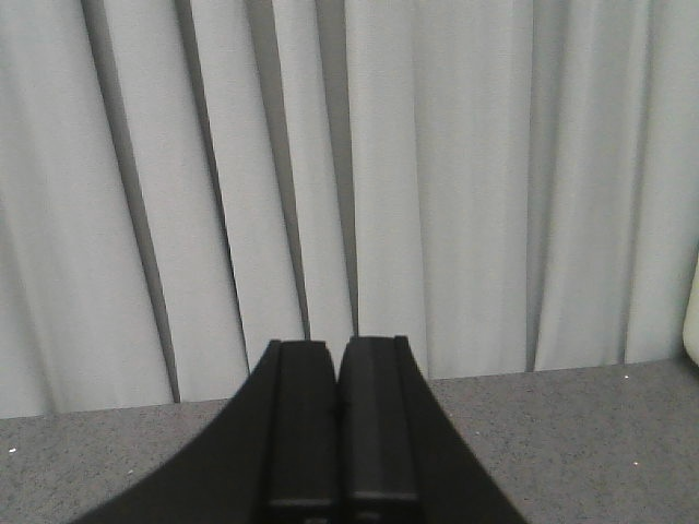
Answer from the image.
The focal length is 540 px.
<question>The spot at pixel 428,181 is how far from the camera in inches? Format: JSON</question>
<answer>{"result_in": 26.4}</answer>
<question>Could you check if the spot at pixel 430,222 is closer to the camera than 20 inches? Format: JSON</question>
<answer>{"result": false}</answer>
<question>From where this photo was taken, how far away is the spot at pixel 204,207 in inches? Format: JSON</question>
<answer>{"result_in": 24.8}</answer>
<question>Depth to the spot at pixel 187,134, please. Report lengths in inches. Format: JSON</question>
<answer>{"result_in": 23.9}</answer>
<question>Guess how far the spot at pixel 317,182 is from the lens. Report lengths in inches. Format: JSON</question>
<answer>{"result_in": 24.5}</answer>
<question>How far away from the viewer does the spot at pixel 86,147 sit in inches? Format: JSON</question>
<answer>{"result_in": 24.4}</answer>
